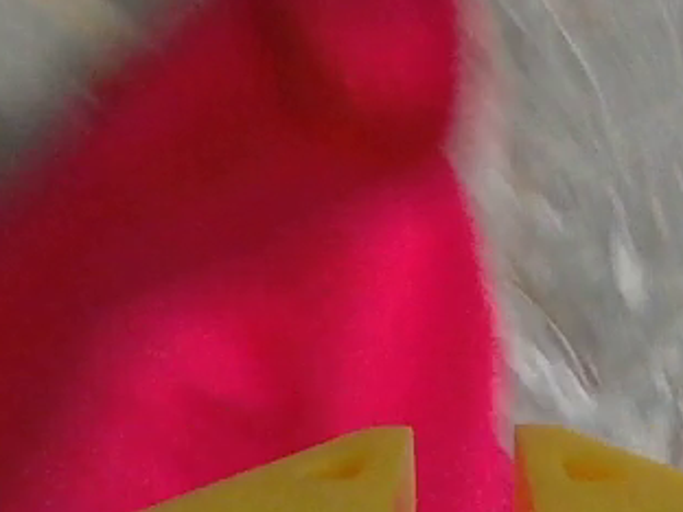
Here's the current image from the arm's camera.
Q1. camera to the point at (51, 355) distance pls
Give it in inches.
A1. 5.8 inches

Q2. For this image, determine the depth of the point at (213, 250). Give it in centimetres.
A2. 15.8 centimetres

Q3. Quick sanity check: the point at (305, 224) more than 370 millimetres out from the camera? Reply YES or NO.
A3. NO

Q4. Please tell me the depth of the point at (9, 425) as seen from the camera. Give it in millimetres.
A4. 145 millimetres

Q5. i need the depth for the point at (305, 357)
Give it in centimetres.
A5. 17.4 centimetres

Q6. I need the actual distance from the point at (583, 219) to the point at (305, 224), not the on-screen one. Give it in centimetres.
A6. 10.3 centimetres

